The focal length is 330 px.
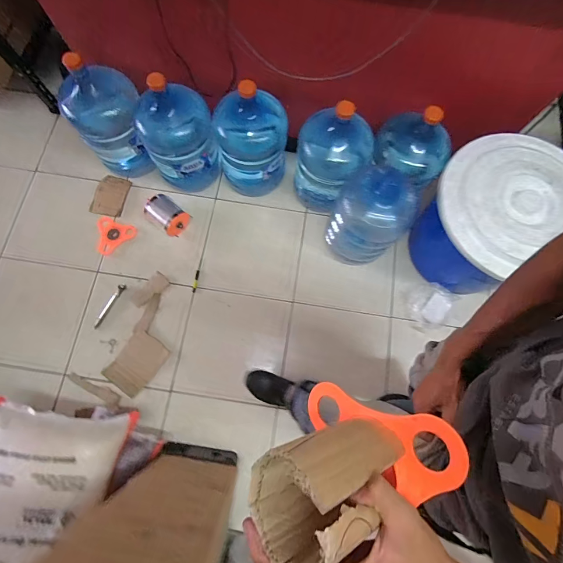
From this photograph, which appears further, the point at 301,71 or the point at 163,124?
the point at 163,124

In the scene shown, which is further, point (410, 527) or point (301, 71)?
point (301, 71)

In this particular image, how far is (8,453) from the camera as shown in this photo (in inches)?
34.16

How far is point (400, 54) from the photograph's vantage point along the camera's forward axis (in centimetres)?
106.4

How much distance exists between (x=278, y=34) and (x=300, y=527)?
1.19 m

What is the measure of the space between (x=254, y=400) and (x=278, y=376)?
126 millimetres

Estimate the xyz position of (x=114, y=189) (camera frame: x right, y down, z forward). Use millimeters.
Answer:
(-756, -421, 1485)

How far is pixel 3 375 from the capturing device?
127.2 centimetres

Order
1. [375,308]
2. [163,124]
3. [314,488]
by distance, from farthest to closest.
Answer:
[375,308] → [163,124] → [314,488]

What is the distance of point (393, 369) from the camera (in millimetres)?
1292

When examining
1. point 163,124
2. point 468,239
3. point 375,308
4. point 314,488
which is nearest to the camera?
point 314,488

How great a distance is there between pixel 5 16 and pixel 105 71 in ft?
1.45

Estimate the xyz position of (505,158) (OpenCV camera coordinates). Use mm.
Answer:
(717, -395, 1020)

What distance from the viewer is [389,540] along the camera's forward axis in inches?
9.38

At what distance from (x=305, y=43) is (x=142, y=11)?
499 mm

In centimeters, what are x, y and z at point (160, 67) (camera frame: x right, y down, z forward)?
(-43.8, -77.9, 116.6)

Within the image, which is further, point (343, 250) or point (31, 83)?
point (31, 83)

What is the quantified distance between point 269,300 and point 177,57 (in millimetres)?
938

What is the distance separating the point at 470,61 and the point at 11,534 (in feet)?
6.17

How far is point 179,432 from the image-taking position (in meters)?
1.22

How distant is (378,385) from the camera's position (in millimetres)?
1283

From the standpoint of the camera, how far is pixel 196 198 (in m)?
1.39

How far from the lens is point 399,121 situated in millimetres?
1098
